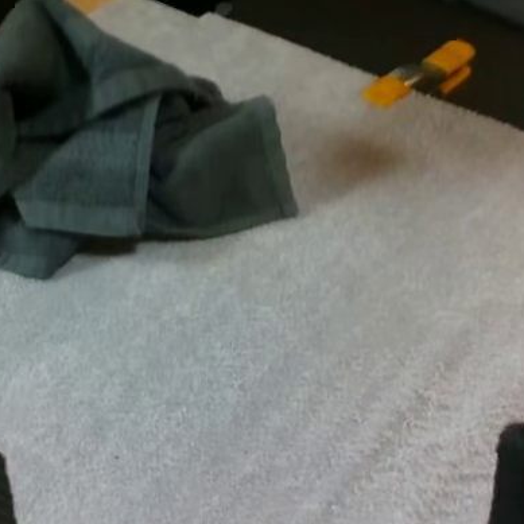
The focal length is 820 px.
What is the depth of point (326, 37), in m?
1.030
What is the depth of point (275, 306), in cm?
51.5
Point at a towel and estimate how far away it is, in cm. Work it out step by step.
Position in the image: (31, 148)
Opposite edges: (0, 27), (58, 267)
Size in the image = sqrt((58 - 0)**2 + (267 - 27)**2) = 247 px
True size ~ 16.6 cm
Distance = focal length * true size / size in the image = 820 * 16.6 / 247 = 55.1 cm
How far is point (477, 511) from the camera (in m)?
0.417
